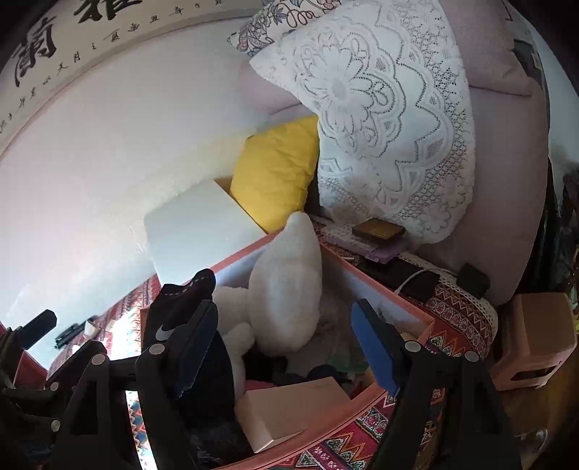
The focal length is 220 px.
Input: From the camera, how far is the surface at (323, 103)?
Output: roughly 17.2 inches
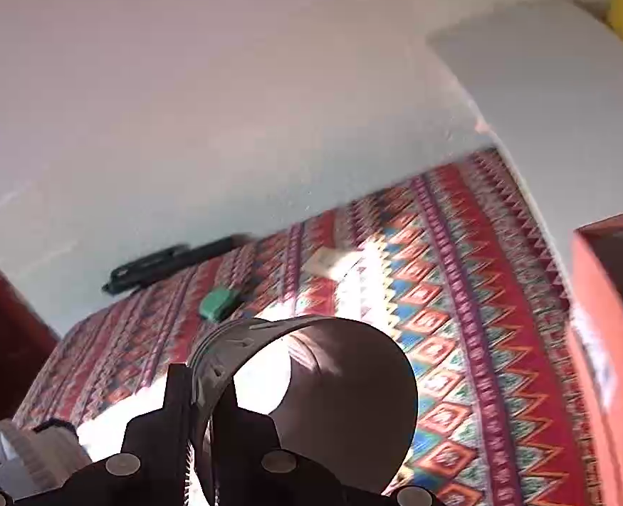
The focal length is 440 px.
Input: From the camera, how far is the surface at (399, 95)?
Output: roughly 27.9 inches
